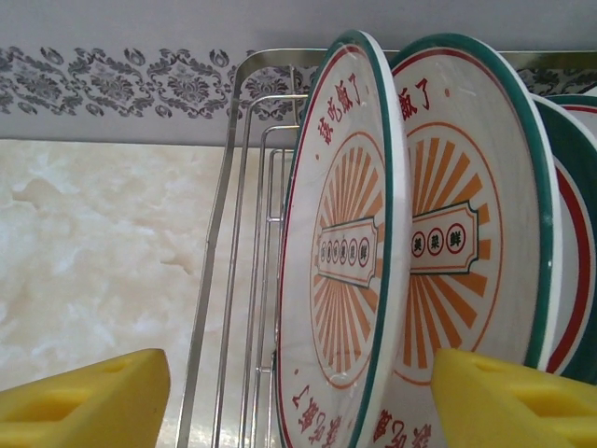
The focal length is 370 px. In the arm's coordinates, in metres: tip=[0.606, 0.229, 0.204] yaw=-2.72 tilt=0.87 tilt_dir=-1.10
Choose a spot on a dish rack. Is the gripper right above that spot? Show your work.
Dish rack: pixel (256, 428)
Where the gripper would land: (310, 378)
Error right in the picture: about -0.040 m
Error up in the picture: about -0.031 m
Picture right, in the arm's axes = (cos(yaw), sin(yaw)) = (cos(-2.72), sin(-2.72)) = (-0.912, -0.409)
Picture up, in the arm's axes = (-sin(yaw), cos(yaw)) = (0.409, -0.912)
Move = error right * picture right + error up * picture up = -0.040 * (-0.912, -0.409) + (-0.031) * (0.409, -0.912) = (0.024, 0.045) m
Target = tip + move = (0.606, 0.229) + (0.024, 0.045) = (0.630, 0.274) m
Length of the move = sqrt(0.024^2 + 0.045^2) = 0.051 m
Lined up (within 0.02 m)? 0.051 >= 0.02, so no
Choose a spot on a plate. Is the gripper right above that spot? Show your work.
Plate: pixel (347, 237)
Where the gripper would land: (310, 378)
Error right in the picture: about 0.020 m
Error up in the picture: about 0.061 m
Picture right, in the arm's axes = (cos(yaw), sin(yaw)) = (cos(-2.72), sin(-2.72)) = (-0.912, -0.409)
Picture up, in the arm's axes = (-sin(yaw), cos(yaw)) = (0.409, -0.912)
Move = error right * picture right + error up * picture up = 0.020 * (-0.912, -0.409) + 0.061 * (0.409, -0.912) = (0.007, -0.064) m
Target = tip + move = (0.606, 0.229) + (0.007, -0.064) = (0.613, 0.165) m
Length of the move = sqrt(0.007^2 + (-0.064)^2) = 0.064 m
Lined up (within 0.02 m)? 0.064 >= 0.02, so no
